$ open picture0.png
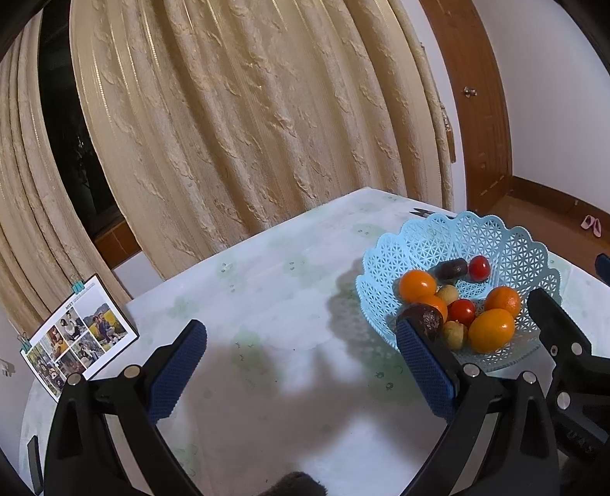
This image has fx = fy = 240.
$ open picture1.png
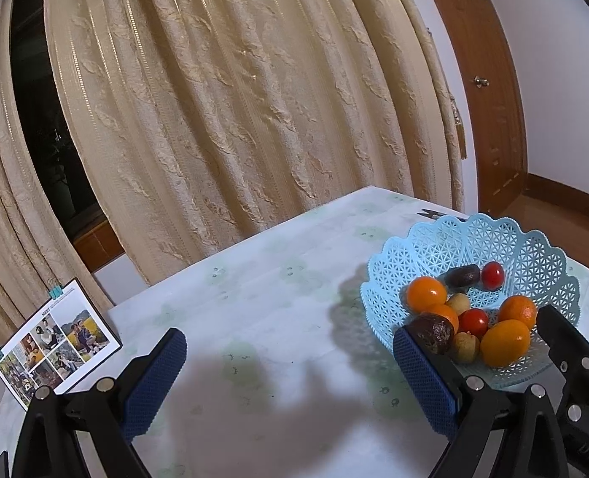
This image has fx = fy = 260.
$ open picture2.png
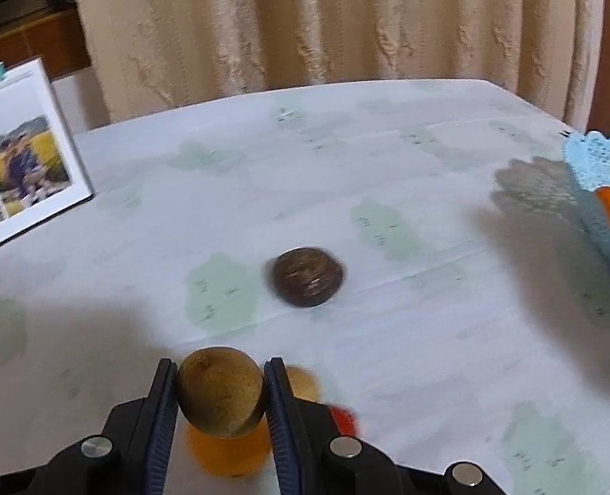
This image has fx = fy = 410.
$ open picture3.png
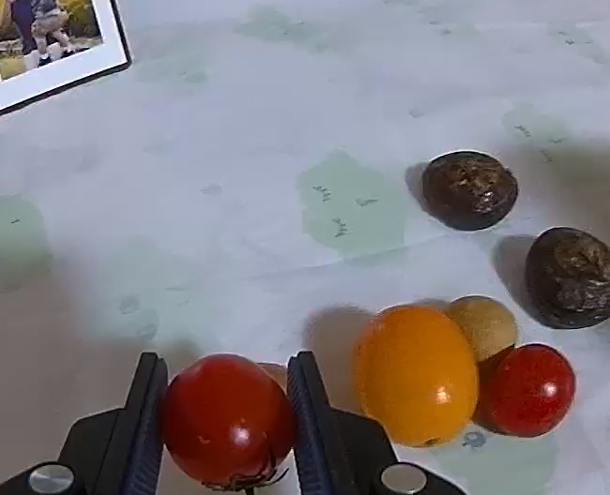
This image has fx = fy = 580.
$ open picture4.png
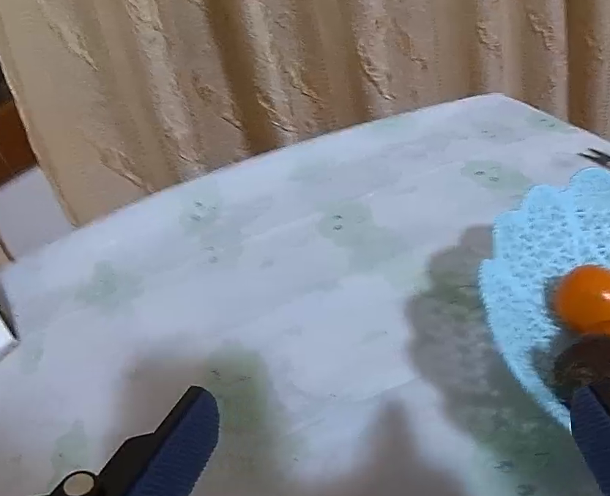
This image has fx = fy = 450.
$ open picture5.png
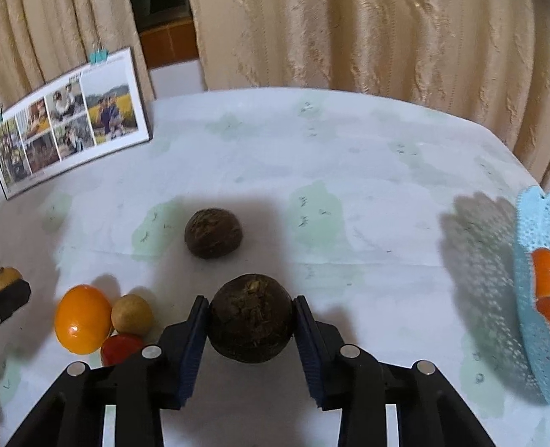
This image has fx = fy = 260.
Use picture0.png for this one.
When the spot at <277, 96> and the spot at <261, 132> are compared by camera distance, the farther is the spot at <261, 132>.
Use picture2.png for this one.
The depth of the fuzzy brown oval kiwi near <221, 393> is 101 mm.
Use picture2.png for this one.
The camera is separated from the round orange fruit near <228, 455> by 139 mm.
